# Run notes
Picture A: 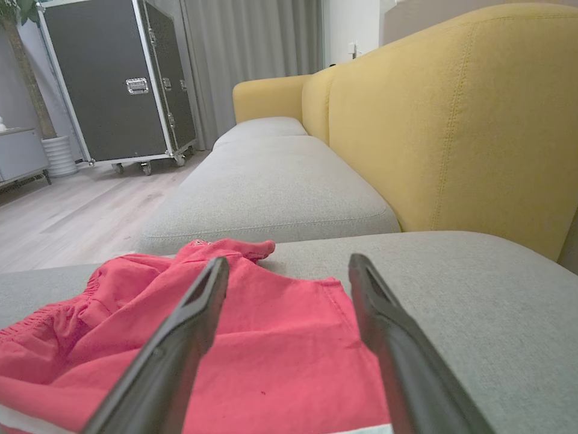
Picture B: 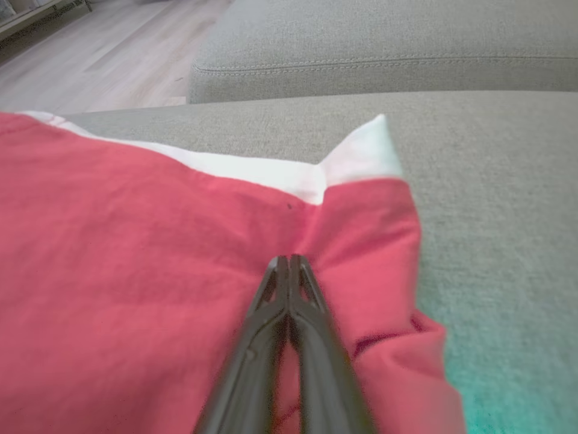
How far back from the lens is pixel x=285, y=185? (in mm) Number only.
125

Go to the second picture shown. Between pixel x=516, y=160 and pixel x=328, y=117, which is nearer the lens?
pixel x=516, y=160

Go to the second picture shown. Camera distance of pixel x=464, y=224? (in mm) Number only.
114

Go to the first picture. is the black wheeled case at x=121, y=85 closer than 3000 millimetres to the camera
Yes.

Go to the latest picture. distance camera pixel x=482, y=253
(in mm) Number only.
104

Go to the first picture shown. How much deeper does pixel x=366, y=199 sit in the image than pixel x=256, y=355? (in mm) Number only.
443

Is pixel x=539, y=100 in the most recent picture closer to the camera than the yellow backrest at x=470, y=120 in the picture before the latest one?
Yes.

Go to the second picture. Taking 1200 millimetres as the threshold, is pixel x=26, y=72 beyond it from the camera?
Yes.

